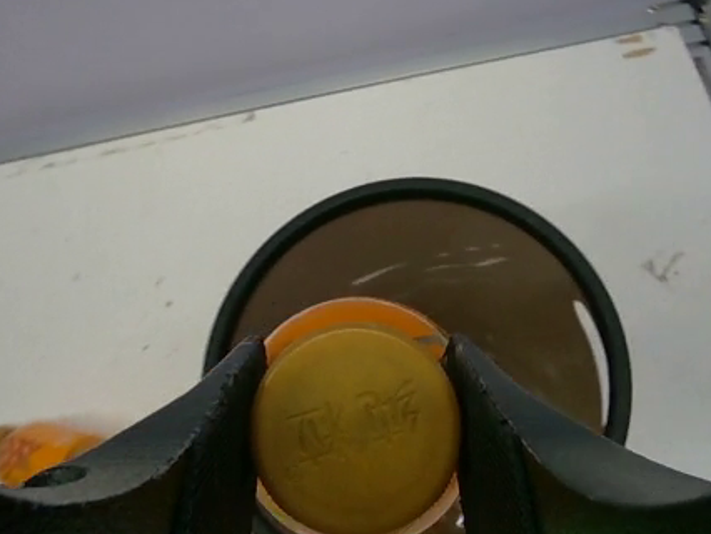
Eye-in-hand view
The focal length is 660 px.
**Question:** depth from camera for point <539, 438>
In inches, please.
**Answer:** 3.5 in.

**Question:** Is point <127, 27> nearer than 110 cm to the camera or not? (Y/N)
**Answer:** Y.

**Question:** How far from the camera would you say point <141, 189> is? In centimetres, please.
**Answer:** 68.3 cm.

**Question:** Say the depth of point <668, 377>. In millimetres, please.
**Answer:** 510 mm.

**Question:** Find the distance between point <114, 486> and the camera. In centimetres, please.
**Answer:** 7.3 cm.

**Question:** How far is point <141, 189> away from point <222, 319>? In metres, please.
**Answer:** 0.405 m.

